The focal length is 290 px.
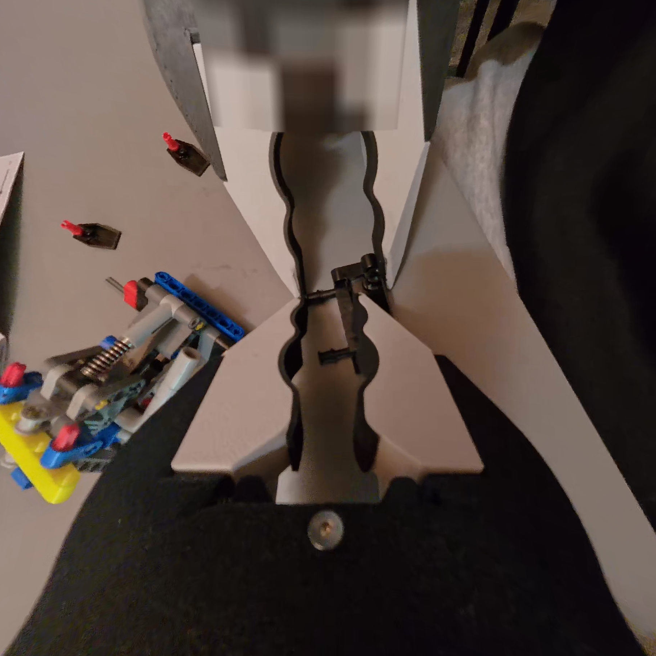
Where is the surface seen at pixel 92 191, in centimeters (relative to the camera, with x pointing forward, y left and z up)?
(19.0, 15.3, 8.9)

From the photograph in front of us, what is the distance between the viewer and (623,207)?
137 mm

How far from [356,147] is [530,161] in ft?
0.34

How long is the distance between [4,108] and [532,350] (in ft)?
1.24

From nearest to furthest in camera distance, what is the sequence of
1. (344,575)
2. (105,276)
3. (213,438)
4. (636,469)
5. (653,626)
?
(344,575) < (213,438) < (653,626) < (636,469) < (105,276)

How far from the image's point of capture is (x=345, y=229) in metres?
0.16

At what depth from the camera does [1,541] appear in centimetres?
15.9

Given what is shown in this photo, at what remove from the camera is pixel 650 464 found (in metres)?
0.14

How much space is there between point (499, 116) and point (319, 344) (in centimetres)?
21.5

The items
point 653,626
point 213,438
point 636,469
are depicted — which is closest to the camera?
point 213,438

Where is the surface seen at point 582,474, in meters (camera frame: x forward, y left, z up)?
(0.130, -0.114, -0.065)

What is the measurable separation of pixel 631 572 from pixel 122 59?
0.41 metres

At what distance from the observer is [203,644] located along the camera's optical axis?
3.8cm

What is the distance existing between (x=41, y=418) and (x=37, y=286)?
129mm

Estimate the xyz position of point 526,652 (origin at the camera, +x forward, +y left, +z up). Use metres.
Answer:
(0.038, -0.026, -0.043)

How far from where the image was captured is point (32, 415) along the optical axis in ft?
0.34

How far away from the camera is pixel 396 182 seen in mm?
118

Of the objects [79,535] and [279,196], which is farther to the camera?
[279,196]

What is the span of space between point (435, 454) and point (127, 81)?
29.0 centimetres

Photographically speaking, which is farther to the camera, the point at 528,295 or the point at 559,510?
the point at 528,295

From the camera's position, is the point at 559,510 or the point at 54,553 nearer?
the point at 559,510

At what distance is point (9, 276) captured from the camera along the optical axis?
187mm

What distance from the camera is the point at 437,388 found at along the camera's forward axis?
0.08m
